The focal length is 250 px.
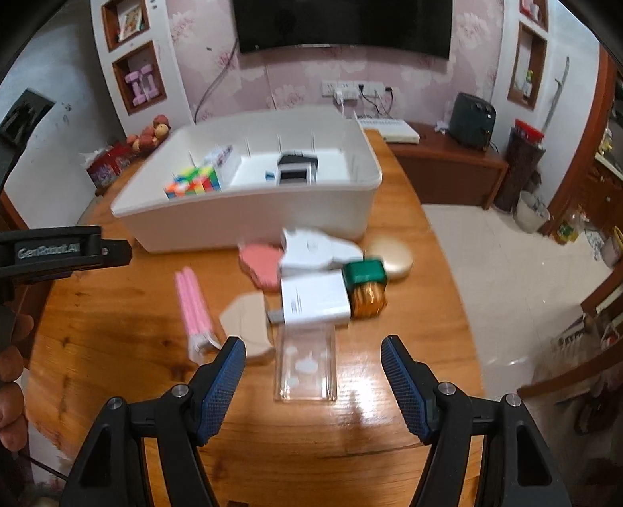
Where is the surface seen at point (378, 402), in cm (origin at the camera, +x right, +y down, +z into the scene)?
(5.4, 11.7, 16.5)

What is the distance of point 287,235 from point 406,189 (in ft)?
0.671

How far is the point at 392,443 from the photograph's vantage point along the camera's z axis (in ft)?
0.464

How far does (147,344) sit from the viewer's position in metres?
0.204

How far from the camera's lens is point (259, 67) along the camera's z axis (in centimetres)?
97.8

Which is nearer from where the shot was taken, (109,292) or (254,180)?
(109,292)

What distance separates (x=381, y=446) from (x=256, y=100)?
1436mm

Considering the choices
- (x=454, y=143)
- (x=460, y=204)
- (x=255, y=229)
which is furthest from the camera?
(x=460, y=204)

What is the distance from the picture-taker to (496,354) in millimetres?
732

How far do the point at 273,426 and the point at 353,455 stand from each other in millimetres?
68

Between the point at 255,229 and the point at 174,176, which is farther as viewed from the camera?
the point at 174,176

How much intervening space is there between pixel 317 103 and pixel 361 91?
0.245 metres

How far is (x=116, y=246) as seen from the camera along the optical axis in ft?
0.415

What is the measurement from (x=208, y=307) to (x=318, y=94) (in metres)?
1.284

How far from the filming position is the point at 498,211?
1251 mm

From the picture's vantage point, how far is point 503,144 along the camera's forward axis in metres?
1.103

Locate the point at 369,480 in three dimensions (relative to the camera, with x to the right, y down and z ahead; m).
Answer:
(0.044, 0.169, 0.123)

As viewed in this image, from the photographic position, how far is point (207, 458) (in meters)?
0.136

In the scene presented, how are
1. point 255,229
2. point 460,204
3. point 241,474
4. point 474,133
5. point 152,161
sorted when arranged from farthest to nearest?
point 460,204, point 474,133, point 152,161, point 255,229, point 241,474

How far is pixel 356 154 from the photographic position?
32.2 cm

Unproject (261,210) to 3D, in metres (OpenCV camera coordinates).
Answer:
(-0.047, -0.041, 0.228)

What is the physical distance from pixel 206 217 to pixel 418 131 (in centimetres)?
131.4

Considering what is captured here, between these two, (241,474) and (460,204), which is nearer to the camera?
(241,474)
